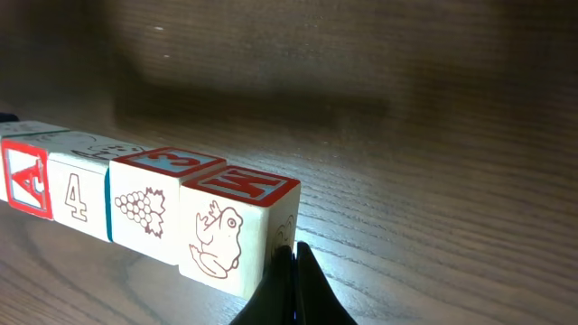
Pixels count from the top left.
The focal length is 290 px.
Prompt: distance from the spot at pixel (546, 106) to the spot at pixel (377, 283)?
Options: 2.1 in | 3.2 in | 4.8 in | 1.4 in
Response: 4.8 in

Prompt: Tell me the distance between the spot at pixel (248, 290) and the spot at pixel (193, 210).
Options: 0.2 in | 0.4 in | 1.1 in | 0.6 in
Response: 1.1 in

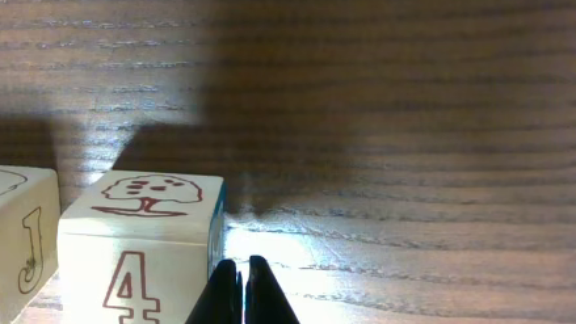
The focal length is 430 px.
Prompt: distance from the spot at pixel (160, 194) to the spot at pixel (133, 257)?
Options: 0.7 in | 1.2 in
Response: 0.7 in

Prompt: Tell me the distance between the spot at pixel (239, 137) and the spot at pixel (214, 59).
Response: 0.8 in

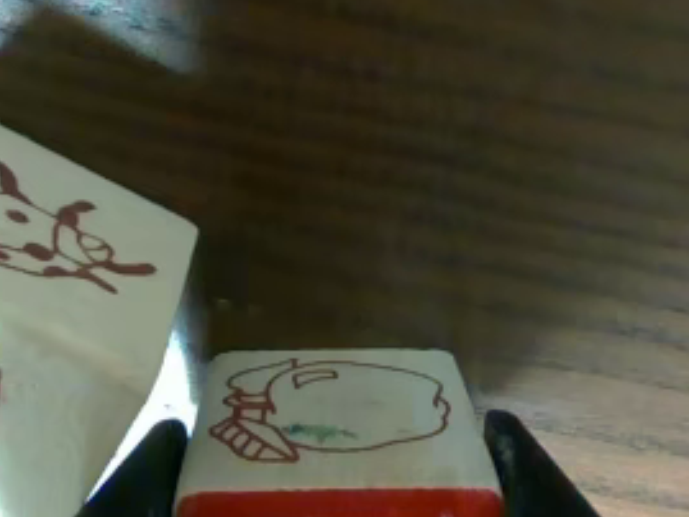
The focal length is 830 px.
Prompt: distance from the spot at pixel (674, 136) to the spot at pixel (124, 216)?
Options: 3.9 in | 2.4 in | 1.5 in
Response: 2.4 in

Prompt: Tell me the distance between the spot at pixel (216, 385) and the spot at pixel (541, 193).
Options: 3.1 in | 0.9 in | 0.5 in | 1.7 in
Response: 1.7 in

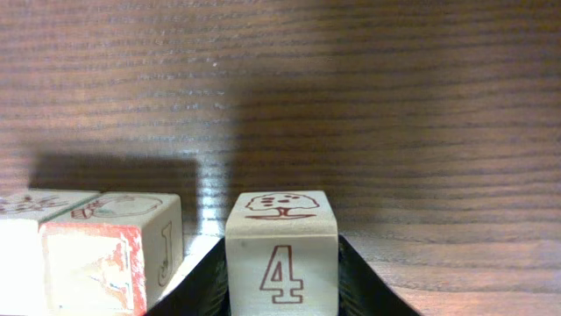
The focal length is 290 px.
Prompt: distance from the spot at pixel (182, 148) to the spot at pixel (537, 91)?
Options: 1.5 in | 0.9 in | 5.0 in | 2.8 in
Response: 5.0 in

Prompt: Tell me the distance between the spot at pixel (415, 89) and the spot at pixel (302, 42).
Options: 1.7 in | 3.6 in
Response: 1.7 in

